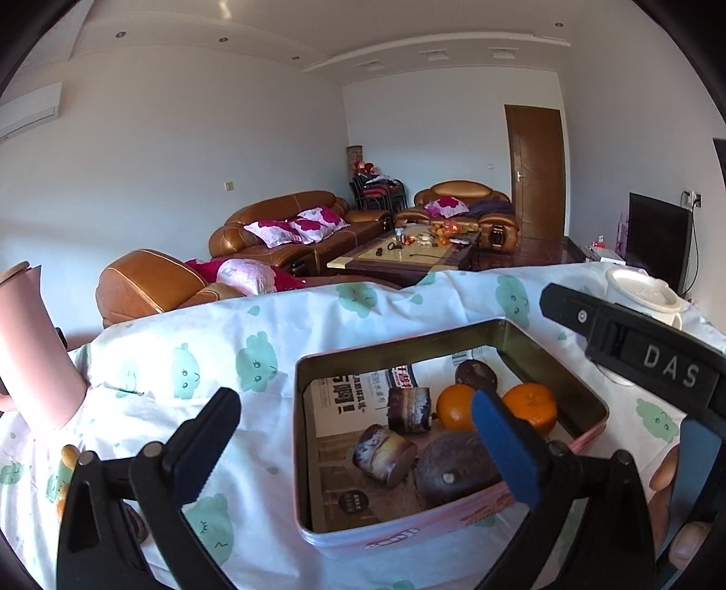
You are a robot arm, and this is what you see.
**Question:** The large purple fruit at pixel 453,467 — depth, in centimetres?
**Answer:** ~11.4cm

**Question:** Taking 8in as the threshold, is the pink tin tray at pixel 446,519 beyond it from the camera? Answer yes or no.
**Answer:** no

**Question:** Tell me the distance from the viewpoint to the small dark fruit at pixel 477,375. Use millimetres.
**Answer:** ~205mm

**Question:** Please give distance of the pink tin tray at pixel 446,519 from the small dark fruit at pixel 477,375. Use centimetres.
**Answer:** ~12.6cm

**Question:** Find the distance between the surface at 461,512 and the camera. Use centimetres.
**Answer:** ~10.2cm

